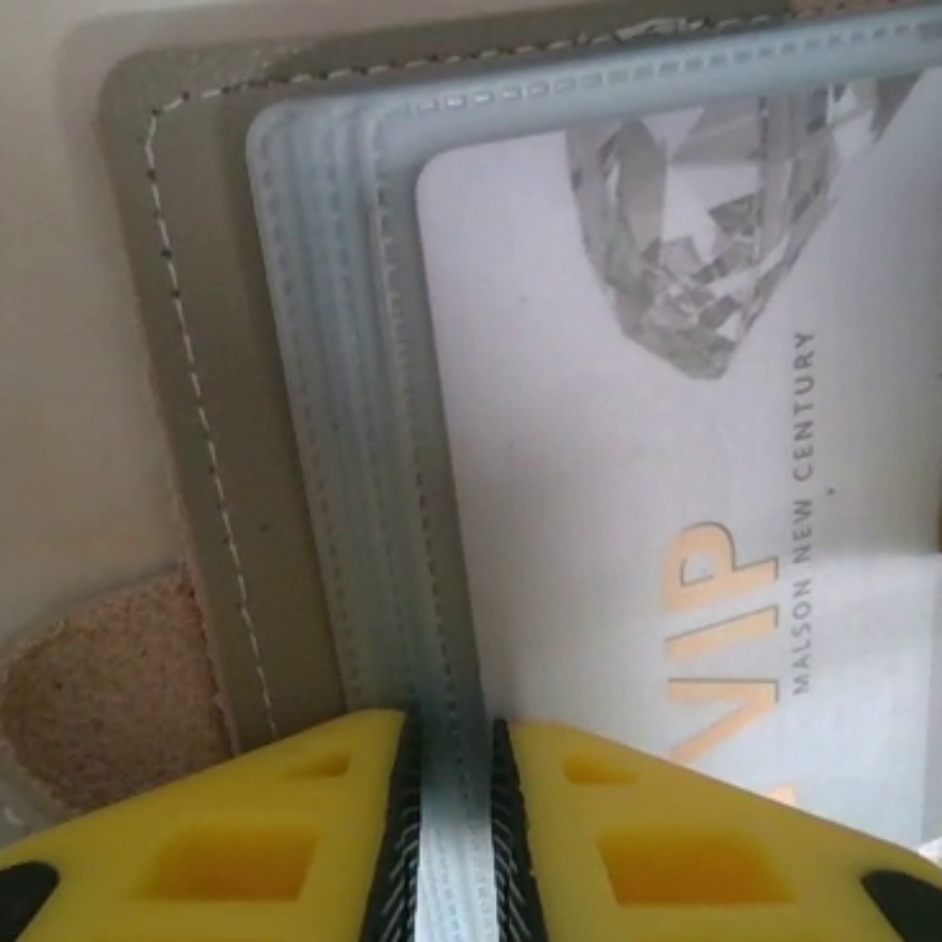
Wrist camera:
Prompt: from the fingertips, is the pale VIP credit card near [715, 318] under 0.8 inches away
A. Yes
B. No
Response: B.

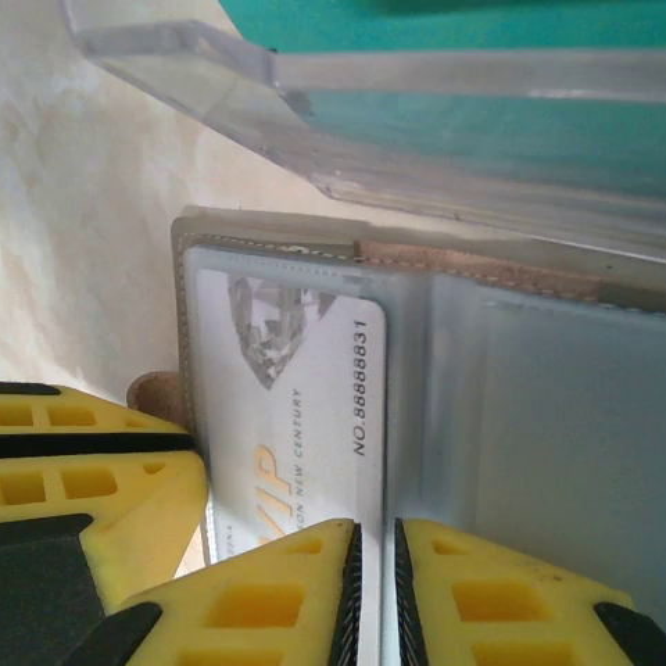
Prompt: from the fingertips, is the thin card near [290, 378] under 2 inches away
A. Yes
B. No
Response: A.

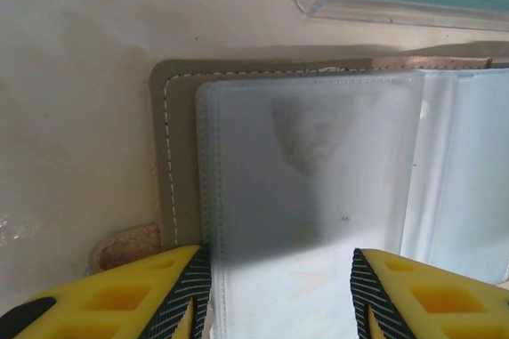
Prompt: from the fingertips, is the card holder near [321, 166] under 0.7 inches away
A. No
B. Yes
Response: A.

